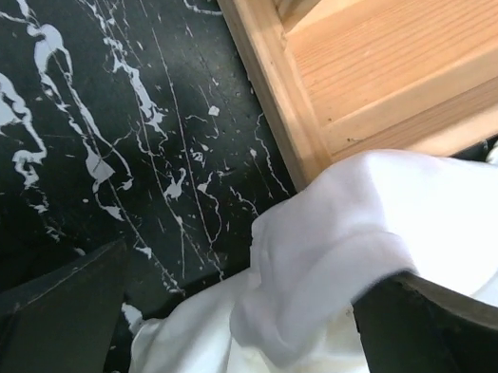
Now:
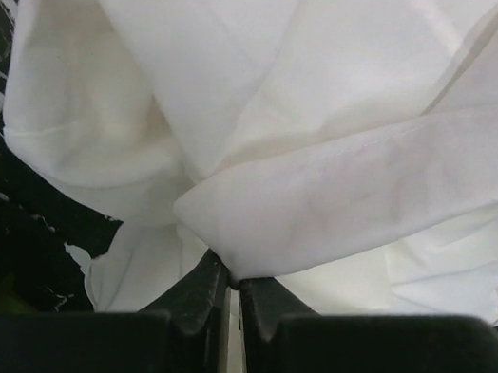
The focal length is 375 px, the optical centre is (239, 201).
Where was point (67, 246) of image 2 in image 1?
[125, 305]
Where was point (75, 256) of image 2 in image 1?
[128, 315]
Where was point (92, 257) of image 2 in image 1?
[144, 318]
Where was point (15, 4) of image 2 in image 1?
[149, 99]
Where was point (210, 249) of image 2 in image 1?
on the gripper
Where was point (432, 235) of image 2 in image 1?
hidden
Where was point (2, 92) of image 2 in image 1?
[111, 166]
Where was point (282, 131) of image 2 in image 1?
hidden
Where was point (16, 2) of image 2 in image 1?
[151, 97]
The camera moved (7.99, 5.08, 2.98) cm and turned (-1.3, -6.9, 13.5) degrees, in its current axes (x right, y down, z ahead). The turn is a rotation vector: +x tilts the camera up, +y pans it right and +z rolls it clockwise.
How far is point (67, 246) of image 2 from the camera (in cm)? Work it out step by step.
In image 1: (125, 305)
Lens distortion: small
Corrected for the turn = (125, 305) rotated by (1.3, 6.9, -13.5) degrees = (198, 311)
Disparity in x = 198 - 67 = 131 px
Pixels from centre = 198 - 239 = -41 px
Depth = (focal length * move right - pixels from centre * move ahead) / disparity = (375 * 7.99 - (-41) * 2.98) / 131 = (2996.25 - (-122.18)) / 131 = 3118.43 / 131 = 23.8 cm
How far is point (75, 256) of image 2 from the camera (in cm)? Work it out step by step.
In image 1: (128, 315)
Lens distortion: small
Corrected for the turn = (128, 315) rotated by (1.3, 6.9, -13.5) degrees = (203, 320)
Disparity in x = 203 - 75 = 128 px
Pixels from centre = 203 - 239 = -36 px
Depth = (focal length * move right - pixels from centre * move ahead) / disparity = (375 * 7.99 - (-36) * 2.98) / 128 = (2996.25 - (-107.28)) / 128 = 3103.53 / 128 = 24.2 cm
